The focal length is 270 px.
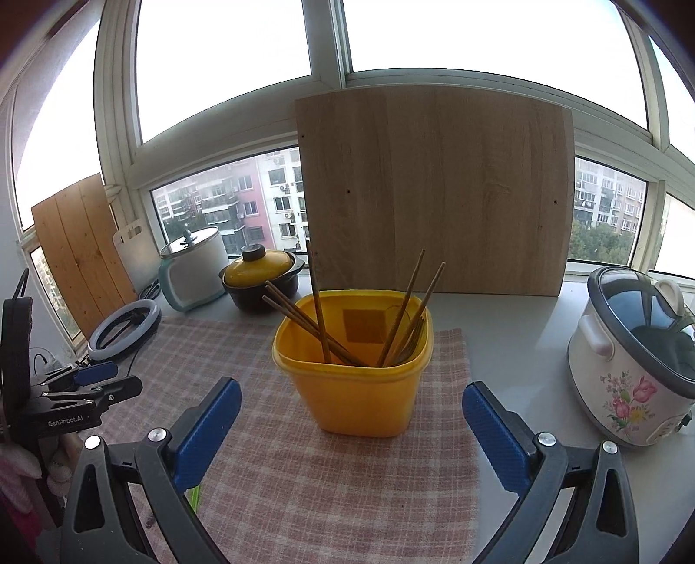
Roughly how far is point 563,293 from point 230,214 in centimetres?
84.7

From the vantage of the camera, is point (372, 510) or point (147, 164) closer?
point (372, 510)

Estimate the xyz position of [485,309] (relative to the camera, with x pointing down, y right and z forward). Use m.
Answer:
(0.015, 0.250, 0.448)

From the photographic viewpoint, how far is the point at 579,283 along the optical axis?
46.9 cm

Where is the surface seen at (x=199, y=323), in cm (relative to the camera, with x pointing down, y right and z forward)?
(4.7, -32.0, 50.2)

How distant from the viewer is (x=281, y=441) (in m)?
0.283

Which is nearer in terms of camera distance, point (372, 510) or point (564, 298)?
point (372, 510)

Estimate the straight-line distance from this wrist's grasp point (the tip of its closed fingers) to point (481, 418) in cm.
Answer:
6.6

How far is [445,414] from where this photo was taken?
11.42 inches

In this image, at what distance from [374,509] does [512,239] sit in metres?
0.481

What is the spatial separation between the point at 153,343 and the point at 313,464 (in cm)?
44.0

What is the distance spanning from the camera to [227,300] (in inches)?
22.39

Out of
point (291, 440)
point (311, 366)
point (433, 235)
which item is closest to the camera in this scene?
point (311, 366)

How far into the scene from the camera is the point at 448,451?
0.247m

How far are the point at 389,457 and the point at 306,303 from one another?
19.3 cm

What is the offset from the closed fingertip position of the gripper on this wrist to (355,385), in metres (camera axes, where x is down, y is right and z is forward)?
(0.030, 0.004, 0.075)

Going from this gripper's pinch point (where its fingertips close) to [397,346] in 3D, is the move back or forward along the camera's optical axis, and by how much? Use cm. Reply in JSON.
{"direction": "forward", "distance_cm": 12.9}

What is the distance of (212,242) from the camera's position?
0.539 meters

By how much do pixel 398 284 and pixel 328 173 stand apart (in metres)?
0.253

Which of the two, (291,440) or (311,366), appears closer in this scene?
(311,366)

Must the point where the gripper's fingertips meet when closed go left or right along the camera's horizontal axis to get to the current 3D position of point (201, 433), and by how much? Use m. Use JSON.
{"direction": "left", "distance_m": 0.052}

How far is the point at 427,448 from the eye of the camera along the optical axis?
0.257 m

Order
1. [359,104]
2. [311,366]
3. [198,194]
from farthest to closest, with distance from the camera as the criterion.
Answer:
1. [198,194]
2. [359,104]
3. [311,366]

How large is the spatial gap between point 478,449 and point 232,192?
742 mm

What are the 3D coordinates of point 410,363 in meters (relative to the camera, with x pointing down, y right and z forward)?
(0.046, 0.045, 0.192)

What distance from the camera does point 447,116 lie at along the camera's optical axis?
0.349 m

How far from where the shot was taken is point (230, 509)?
20.4 centimetres
